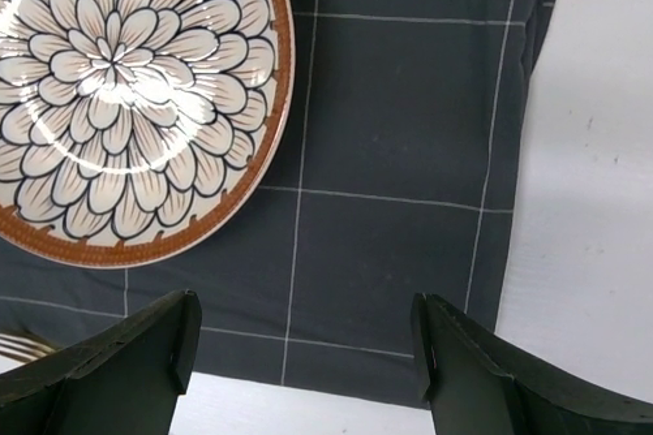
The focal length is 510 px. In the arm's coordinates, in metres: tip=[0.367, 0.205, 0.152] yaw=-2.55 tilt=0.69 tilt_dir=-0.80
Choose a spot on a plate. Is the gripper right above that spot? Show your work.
Plate: pixel (93, 84)
Spot straight below the gripper: (350, 228)
Error right in the image ~ -0.136 m
Error up in the image ~ 0.076 m
Image right, in the arm's axes = (cos(yaw), sin(yaw)) = (cos(-2.55), sin(-2.55)) = (-0.830, -0.558)
Image up, in the arm's axes = (-sin(yaw), cos(yaw)) = (0.558, -0.830)
Move = error right * image right + error up * image up = -0.136 * (-0.830, -0.558) + 0.076 * (0.558, -0.830) = (0.155, 0.013) m
Target = tip + move = (0.367, 0.205) + (0.155, 0.013) = (0.522, 0.218) m
Distance to move = sqrt(0.155**2 + 0.013**2) = 0.156 m
Lined up (within 0.02 m)? 0.156 >= 0.02, so no
